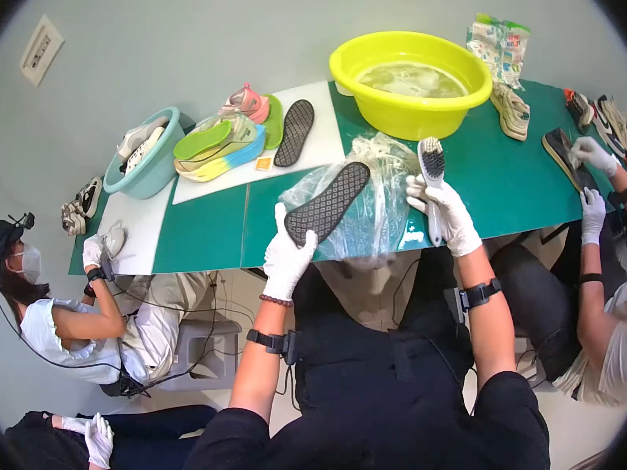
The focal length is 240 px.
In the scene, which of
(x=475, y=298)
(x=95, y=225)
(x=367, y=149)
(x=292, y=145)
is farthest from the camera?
(x=95, y=225)

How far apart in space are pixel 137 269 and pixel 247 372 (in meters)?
0.484

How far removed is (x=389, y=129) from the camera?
0.516 m

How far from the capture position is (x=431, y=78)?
1.623 ft

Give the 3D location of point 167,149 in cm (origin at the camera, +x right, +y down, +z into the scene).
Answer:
(-43.8, -25.6, 59.3)

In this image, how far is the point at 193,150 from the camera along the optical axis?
553mm

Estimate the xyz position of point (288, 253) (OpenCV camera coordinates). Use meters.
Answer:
(-0.046, 0.034, 0.441)

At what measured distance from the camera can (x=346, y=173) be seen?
20.39 inches

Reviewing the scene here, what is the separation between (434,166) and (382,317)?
0.872 m

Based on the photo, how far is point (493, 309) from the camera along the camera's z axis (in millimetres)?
299

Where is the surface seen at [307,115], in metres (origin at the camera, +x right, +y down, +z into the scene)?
(-0.017, -0.332, 0.608)

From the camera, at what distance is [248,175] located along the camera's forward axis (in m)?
0.580

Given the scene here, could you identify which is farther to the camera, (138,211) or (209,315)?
(209,315)

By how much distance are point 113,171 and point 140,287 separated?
0.498 m

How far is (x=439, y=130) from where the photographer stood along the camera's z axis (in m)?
0.480

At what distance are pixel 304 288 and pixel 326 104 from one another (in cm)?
61.3

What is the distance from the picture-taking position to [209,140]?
0.522 meters

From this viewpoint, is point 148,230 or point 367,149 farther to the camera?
point 148,230

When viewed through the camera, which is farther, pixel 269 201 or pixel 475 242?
pixel 269 201

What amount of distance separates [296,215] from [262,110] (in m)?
0.361

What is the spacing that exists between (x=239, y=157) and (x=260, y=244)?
23.2 cm

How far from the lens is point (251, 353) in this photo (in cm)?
37.6

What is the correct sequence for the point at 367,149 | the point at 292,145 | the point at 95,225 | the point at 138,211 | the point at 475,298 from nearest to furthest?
the point at 475,298
the point at 367,149
the point at 292,145
the point at 138,211
the point at 95,225
